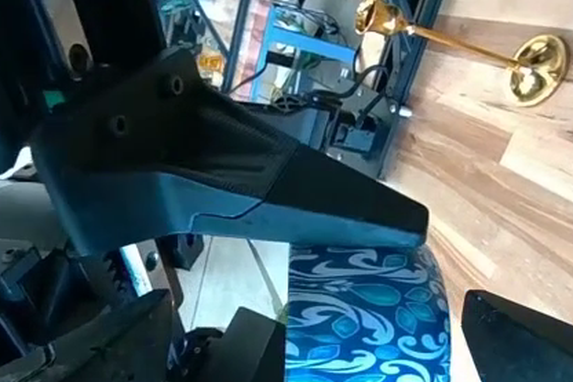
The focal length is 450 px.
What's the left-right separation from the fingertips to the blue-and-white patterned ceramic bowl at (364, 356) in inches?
About 0.2 inches to the right.
